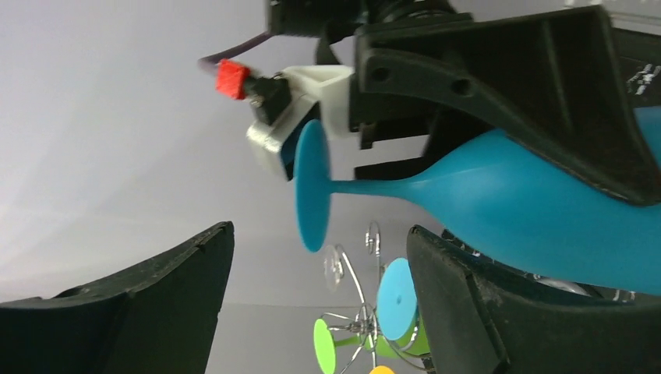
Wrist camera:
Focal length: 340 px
Can you tell how far the surface at (323, 293) is from the camera, in centimetres? Tell me briefly. -> Estimated at 82.9 cm.
Which is nearest the camera out of the surface at (652, 153) and the surface at (450, 272)? Tell me briefly. -> Closer: the surface at (450, 272)
Estimate the distance between the camera and the surface at (24, 46). Give it in centimetres. Tell me briefly. -> 41.9 cm.
